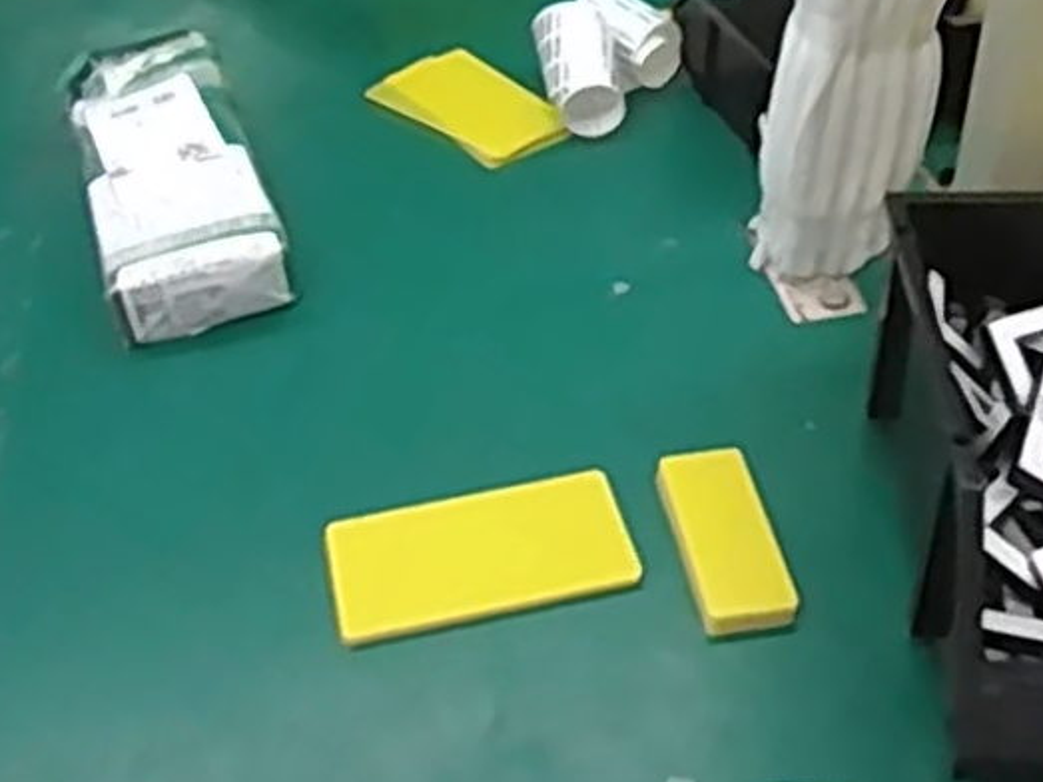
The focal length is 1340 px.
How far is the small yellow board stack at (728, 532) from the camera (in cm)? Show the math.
Edges: (698, 452), (757, 633)
True size ≈ 8.9 cm
Size in the image = √((757 − 698)² + (633 − 452)²) = 190 px
Distance from the camera = focal length × true size ÷ size in the image = 1340 × 8.9 ÷ 190 = 62.8 cm
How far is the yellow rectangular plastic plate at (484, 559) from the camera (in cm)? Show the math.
Edges: (330, 588), (626, 526)
True size ≈ 14.2 cm
Size in the image = √((626 − 330)² + (588 − 526)²) = 302 px
Distance from the camera = focal length × true size ÷ size in the image = 1340 × 14.2 ÷ 302 = 63.0 cm
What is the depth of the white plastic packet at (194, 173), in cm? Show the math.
Edges: (128, 48), (210, 333)
True size ≈ 18.9 cm
Size in the image = √((210 − 128)² + (333 − 48)²) = 297 px
Distance from the camera = focal length × true size ÷ size in the image = 1340 × 18.9 ÷ 297 = 85.3 cm
